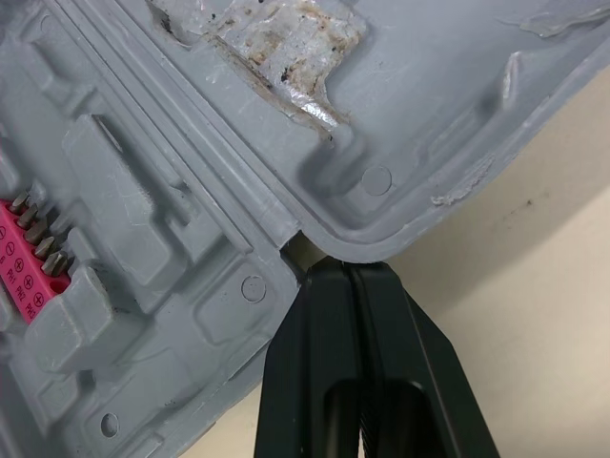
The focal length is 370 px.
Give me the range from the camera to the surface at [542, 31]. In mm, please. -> 92 mm, roughly.
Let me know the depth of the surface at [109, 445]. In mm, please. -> Looks like 117 mm.
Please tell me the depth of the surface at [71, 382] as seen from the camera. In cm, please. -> Close to 12.4 cm.
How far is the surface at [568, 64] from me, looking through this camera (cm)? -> It's 7.8 cm away.
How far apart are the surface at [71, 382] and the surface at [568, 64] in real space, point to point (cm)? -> Roughly 16.5 cm.
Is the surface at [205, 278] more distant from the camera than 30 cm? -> nope
